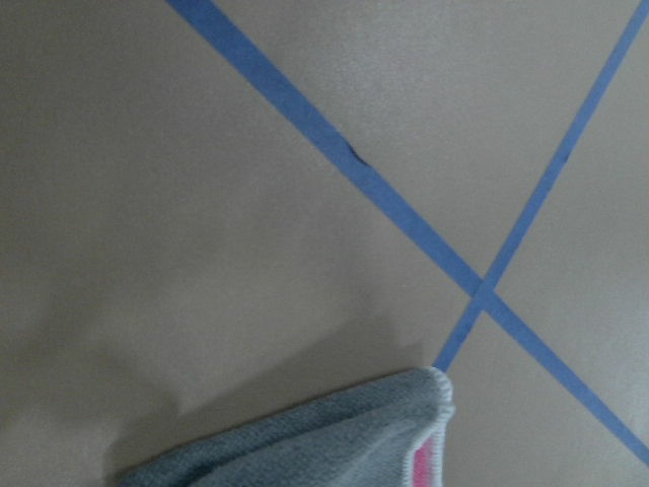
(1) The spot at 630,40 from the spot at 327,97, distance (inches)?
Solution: Just about 8.2 in.
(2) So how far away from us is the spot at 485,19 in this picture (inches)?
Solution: The camera is 8.4 in from the spot at 485,19.
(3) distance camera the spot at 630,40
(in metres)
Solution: I'd say 0.271 m.
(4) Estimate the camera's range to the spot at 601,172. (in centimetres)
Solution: It's about 27.6 cm away.
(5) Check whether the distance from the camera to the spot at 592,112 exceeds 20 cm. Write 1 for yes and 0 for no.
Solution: 1
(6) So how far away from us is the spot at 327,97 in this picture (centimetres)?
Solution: 17.9 cm.
